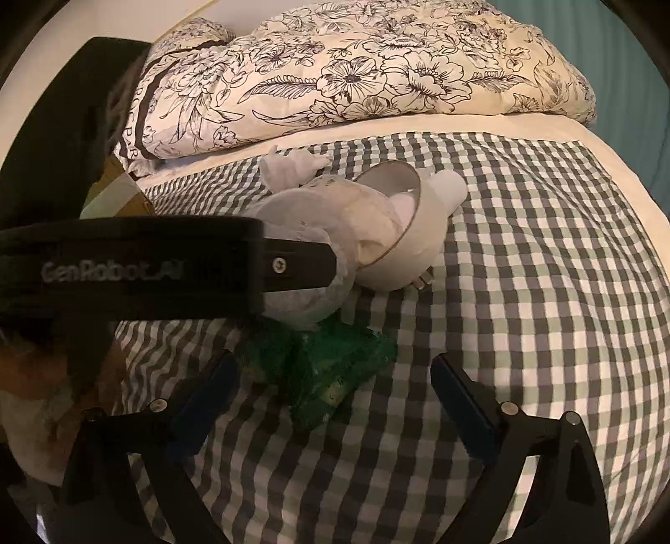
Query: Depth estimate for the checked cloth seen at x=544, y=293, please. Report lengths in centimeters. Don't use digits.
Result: twelve centimetres
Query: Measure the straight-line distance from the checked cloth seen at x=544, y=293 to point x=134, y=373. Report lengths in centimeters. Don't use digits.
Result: thirty-two centimetres
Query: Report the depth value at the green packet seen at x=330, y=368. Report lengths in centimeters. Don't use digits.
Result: twelve centimetres
